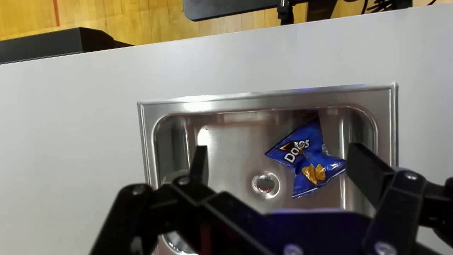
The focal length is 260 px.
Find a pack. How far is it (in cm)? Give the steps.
Position in the image: (302, 155)
Opposite edges: (289, 133), (322, 185)
Size in the image = sqrt((322 - 289)^2 + (185 - 133)^2) = 62 px
Physical size ≈ 12.0 cm
Depth = focal length * physical size / size in the image = 260 * 12.0 / 62 = 50.3 cm
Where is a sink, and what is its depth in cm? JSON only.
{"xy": [265, 96], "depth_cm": 47.0}
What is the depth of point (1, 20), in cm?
199.9
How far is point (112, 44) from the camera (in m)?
1.206
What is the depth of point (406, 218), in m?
0.081
